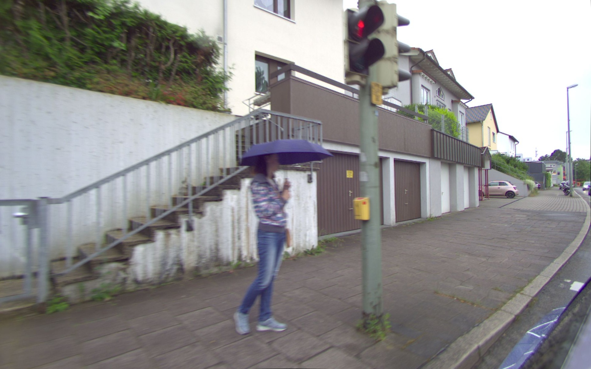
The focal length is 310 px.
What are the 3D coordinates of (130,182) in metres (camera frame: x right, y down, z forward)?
(-2.25, 0.02, 4.25)

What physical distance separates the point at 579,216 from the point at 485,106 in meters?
35.2

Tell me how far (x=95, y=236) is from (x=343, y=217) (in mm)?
5838

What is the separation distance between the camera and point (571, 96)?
28844mm

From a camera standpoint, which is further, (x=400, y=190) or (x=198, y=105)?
(x=400, y=190)

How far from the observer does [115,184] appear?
483 cm

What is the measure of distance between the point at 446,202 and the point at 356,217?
794cm

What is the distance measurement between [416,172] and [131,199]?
10103 mm

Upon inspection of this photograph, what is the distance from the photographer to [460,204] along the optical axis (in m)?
15.1

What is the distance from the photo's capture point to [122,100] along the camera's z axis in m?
4.92

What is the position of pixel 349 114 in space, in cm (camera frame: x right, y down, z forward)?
(154, -170, 818)

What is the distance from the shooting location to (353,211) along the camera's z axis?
879 cm

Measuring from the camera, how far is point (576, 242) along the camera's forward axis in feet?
23.2

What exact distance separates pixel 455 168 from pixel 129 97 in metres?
14.8

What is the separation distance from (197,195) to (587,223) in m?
12.8

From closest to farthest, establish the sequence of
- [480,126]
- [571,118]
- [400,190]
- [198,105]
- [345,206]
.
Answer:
[198,105] → [345,206] → [400,190] → [571,118] → [480,126]

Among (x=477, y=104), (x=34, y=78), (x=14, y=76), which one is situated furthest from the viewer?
(x=477, y=104)

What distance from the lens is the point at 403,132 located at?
34.1 ft

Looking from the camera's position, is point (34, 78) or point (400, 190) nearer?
point (34, 78)

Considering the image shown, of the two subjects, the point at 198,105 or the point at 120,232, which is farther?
the point at 198,105

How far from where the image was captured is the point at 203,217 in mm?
4463

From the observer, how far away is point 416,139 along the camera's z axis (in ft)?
36.3

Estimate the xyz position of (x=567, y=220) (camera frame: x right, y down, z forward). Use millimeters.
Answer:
(10094, 1381, 11190)
